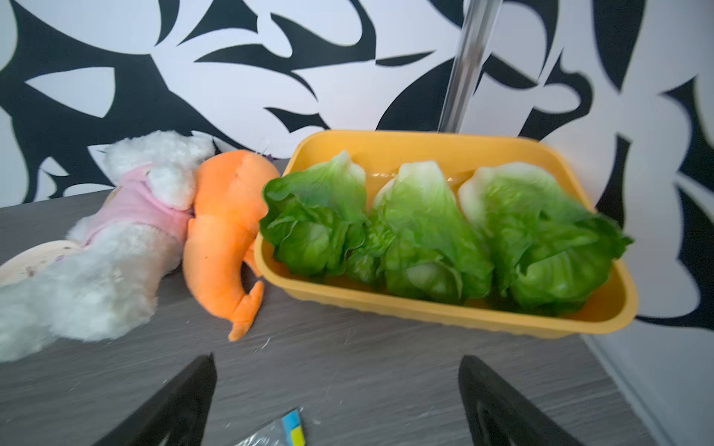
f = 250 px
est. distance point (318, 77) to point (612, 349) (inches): 19.2
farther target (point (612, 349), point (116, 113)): point (116, 113)
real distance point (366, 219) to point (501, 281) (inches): 5.5
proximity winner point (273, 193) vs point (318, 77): point (273, 193)
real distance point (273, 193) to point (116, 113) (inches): 13.3
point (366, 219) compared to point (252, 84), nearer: point (366, 219)
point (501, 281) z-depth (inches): 9.3
